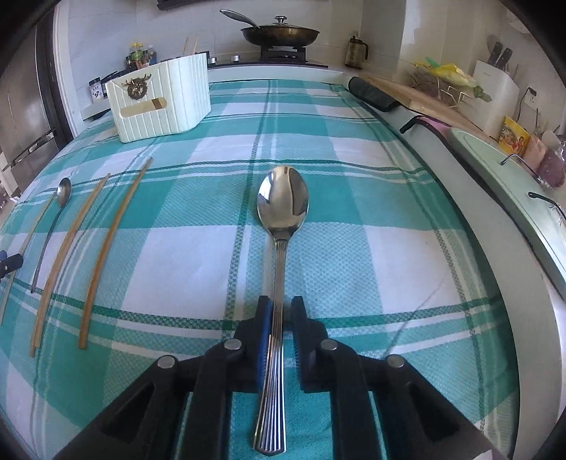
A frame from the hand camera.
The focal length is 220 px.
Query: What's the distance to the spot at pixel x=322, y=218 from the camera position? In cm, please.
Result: 17.0 centimeters from the camera.
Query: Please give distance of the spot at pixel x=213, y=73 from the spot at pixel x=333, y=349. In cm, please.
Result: 74.1 centimeters or so.
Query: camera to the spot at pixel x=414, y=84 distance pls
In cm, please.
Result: Somewhere near 47.5 centimeters.
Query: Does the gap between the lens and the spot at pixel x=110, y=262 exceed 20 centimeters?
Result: nope
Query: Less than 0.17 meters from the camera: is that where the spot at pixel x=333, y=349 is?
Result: yep
